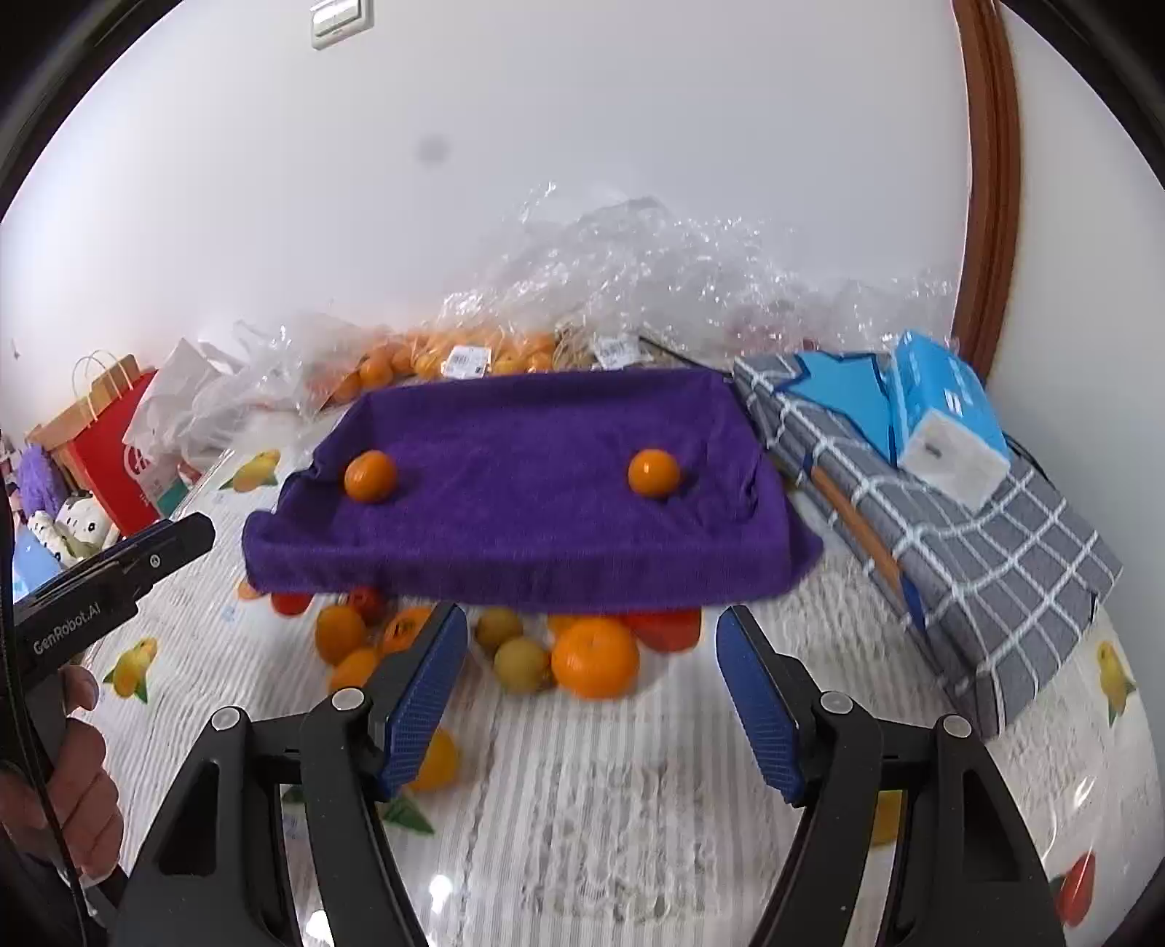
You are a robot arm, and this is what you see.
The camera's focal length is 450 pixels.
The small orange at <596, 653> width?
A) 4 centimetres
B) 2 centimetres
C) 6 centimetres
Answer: A
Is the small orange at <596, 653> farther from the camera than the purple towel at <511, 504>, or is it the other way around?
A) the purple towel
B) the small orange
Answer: A
